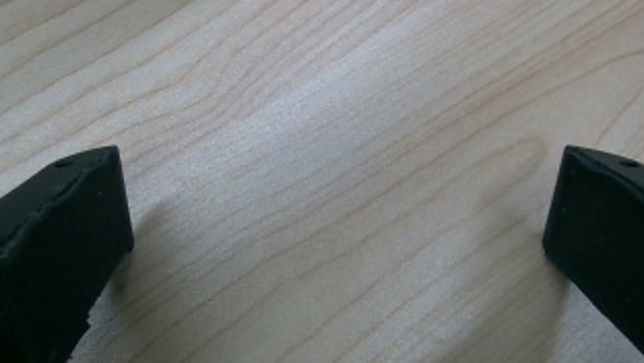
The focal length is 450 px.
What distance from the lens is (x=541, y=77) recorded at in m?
0.12

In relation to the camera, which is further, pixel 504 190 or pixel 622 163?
pixel 504 190

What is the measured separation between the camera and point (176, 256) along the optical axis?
0.323 feet

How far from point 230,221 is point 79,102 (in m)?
0.05

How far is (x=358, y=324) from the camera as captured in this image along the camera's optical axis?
0.10 m

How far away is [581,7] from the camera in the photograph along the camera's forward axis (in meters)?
0.13

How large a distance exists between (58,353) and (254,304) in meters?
0.04

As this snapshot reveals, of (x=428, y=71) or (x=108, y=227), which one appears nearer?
(x=108, y=227)

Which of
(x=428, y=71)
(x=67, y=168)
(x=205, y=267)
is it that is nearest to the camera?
(x=67, y=168)

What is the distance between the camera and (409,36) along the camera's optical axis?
0.404 feet

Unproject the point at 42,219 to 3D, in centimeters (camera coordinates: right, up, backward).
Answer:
(-4.0, -0.5, -6.2)

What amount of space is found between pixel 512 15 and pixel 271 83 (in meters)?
0.07

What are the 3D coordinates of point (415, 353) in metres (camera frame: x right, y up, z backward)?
(0.019, -0.036, -0.094)

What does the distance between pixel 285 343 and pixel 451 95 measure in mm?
73

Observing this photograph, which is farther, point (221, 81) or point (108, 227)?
point (221, 81)

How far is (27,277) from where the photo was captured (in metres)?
0.06

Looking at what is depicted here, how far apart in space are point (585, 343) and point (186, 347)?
84mm

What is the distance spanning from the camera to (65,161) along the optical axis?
0.259ft

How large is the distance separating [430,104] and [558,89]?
0.04 m

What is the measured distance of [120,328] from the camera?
93 millimetres

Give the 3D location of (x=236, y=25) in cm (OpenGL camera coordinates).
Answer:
(-2.4, 4.3, -12.2)

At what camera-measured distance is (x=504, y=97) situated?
117 millimetres

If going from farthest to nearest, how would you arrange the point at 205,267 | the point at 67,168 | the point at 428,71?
the point at 428,71, the point at 205,267, the point at 67,168
